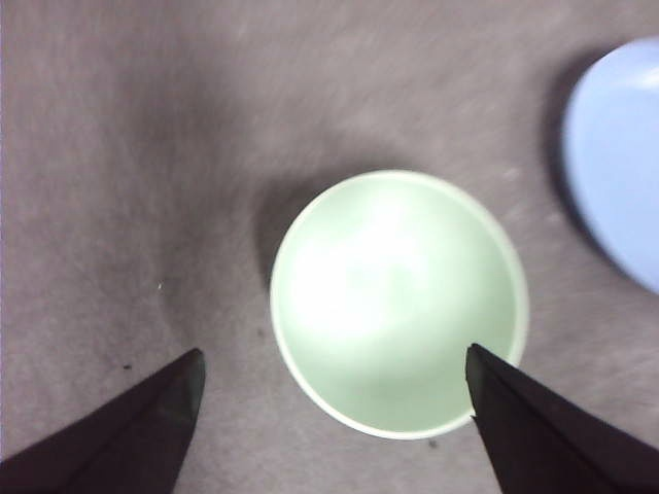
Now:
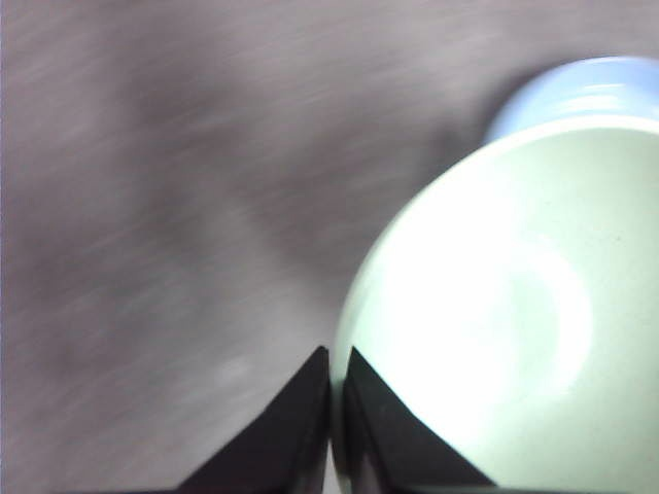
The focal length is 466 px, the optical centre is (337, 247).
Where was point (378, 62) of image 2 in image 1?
[488, 15]
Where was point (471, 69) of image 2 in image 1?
[562, 33]
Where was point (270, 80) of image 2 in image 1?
[401, 15]
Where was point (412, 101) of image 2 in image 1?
[513, 50]
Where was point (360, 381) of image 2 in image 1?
on the gripper
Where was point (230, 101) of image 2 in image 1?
[368, 26]
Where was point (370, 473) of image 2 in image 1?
on the gripper
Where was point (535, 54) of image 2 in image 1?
[615, 31]
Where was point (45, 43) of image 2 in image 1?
out of view
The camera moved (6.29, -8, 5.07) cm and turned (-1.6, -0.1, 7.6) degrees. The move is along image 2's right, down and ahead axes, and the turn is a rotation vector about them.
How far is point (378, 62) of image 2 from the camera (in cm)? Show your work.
Match in image 1: (488, 15)
Lens distortion: small
Corrected for the turn = (488, 15) rotated by (1.6, 0.1, -7.6) degrees = (458, -20)
Shift in y = -20 - 62 = -82 px
Pixels from centre = -20 - 247 = -267 px
Depth = (focal length * move down - pixels from centre * move ahead) / shift = (466 * (-8) - (-267) * 5.07) / (-82) = (-3728 - (-1353.69)) / (-82) = -2374.31 / (-82) = 29.0 cm
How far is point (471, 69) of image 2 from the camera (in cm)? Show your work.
Match in image 1: (562, 33)
Lens distortion: small
Corrected for the turn = (562, 33) rotated by (1.6, 0.1, -7.6) degrees = (535, -12)
Shift in y = -12 - 69 = -81 px
Pixels from centre = -12 - 247 = -259 px
Depth = (focal length * move down - pixels from centre * move ahead) / shift = (466 * (-8) - (-259) * 5.07) / (-81) = (-3728 - (-1313.13)) / (-81) = -2414.87 / (-81) = 29.8 cm
